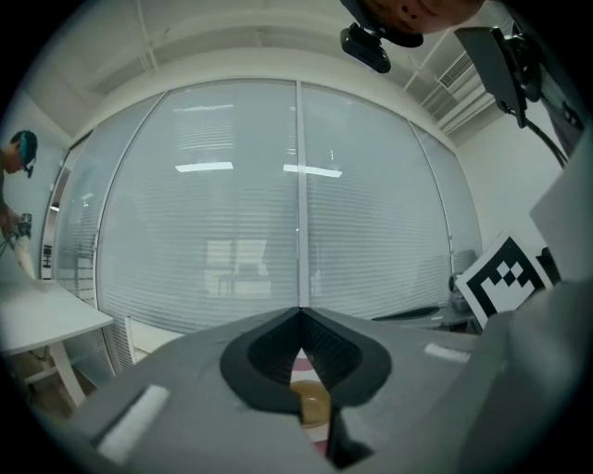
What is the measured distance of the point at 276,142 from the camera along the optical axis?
0.562m

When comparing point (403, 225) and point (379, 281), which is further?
point (403, 225)

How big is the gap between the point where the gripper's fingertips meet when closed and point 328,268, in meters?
0.429

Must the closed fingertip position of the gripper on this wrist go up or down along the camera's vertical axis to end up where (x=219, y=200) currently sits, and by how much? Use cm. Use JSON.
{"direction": "up", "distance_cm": 19.3}

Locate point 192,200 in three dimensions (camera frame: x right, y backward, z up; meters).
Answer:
(-0.405, -0.452, 0.144)

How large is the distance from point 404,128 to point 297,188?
1.199 m

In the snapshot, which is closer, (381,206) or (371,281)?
(371,281)

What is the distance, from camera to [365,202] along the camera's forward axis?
0.602 metres

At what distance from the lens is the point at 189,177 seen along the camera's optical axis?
0.462m

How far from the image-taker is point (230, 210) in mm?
476

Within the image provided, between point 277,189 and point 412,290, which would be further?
point 412,290

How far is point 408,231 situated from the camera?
0.625 m

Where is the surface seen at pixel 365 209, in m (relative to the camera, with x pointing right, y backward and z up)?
(0.307, -0.595, 0.128)

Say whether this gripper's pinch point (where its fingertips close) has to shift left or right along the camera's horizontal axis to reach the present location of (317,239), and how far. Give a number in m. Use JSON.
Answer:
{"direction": "right", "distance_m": 0.066}

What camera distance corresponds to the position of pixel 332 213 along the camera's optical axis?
1.839ft

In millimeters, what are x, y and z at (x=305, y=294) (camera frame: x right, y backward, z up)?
(25, -466, -199)

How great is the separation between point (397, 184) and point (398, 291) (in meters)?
0.574

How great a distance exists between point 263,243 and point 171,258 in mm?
352

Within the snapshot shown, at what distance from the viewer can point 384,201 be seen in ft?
2.052

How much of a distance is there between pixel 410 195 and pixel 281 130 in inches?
31.17

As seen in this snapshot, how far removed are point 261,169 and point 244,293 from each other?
0.474 meters

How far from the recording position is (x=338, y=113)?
693 mm

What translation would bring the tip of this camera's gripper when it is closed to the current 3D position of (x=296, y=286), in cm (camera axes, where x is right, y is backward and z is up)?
(-1.5, -37.0, -12.0)

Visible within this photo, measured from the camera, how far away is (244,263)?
45.8 centimetres

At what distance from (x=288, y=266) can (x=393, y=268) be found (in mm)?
490
